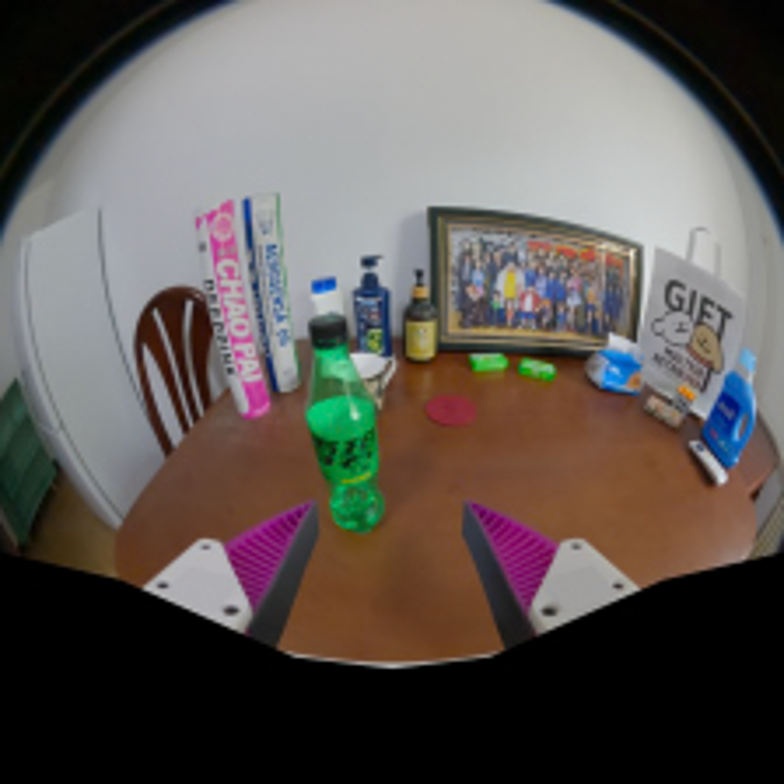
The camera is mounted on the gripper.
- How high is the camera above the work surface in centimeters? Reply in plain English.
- The lens's height over the work surface is 31.9 cm.
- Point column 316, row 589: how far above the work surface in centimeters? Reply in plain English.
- Measured up from the work surface, point column 316, row 589 is at 0.0 cm.
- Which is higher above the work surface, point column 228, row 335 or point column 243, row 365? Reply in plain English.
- The one that's higher is point column 228, row 335.
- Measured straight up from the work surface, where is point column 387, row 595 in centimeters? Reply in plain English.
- Point column 387, row 595 is 0.0 cm above the work surface.
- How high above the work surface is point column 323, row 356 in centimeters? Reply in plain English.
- Point column 323, row 356 is 22.0 cm above the work surface.
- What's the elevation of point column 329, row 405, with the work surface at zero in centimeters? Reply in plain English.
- Point column 329, row 405 is 18.1 cm above the work surface.
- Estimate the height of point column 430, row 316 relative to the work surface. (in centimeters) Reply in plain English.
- Relative to the work surface, the height of point column 430, row 316 is 11.4 cm.
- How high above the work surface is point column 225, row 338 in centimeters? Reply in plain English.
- Point column 225, row 338 is 16.5 cm above the work surface.
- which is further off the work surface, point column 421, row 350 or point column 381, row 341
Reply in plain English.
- The one that's higher is point column 381, row 341.
